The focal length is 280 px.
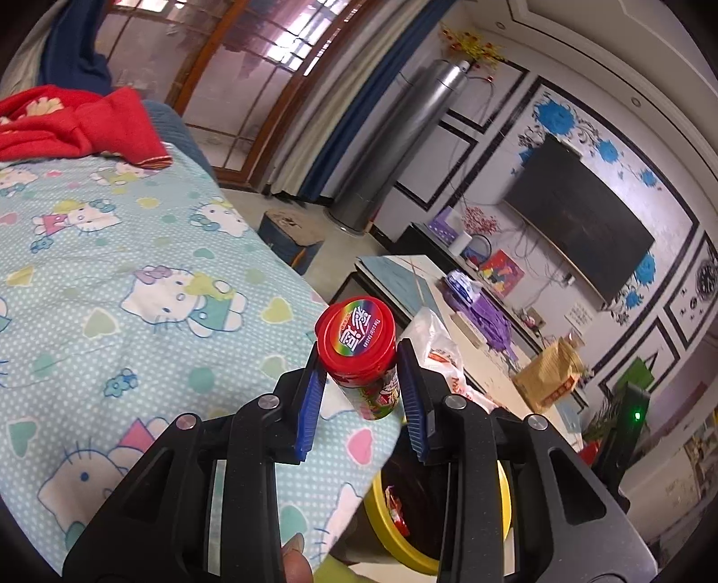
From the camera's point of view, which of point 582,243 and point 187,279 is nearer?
point 187,279

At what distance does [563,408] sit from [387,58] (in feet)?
8.167

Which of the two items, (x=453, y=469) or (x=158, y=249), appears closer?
(x=453, y=469)

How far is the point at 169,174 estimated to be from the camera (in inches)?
13.99

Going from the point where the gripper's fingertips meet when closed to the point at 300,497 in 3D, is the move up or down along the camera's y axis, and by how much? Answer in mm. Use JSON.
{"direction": "down", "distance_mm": 108}

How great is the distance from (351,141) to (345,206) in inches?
22.61

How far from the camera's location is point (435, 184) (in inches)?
90.10

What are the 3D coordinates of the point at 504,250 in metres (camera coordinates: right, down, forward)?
(1.181, -0.287, 2.015)

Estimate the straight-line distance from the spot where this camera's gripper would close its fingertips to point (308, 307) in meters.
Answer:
0.206

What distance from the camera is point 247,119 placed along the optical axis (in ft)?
5.308

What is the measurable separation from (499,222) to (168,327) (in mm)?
2313

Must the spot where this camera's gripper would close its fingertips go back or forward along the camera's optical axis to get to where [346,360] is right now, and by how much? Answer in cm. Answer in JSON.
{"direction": "back", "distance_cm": 3.4}

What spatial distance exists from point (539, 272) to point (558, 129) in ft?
4.197

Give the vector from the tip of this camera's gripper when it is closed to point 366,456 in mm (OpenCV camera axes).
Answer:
(7, 111, 74)

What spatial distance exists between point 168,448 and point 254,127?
7.179 ft

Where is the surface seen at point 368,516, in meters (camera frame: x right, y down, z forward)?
(0.010, 0.241, 0.214)

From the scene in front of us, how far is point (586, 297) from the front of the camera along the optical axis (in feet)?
5.391

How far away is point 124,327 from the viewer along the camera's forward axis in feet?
0.524

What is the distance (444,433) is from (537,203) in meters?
2.302

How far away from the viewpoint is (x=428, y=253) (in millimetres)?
1945

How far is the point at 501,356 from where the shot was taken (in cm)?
99.3

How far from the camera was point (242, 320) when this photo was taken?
0.253 m

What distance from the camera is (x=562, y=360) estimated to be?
2.400 ft

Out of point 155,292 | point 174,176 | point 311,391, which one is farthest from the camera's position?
point 174,176

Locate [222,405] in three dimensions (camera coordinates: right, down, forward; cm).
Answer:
(-10.1, 8.8, 17.2)

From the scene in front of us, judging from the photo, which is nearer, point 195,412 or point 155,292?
point 195,412

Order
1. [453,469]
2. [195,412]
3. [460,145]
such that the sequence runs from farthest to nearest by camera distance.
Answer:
[460,145]
[195,412]
[453,469]
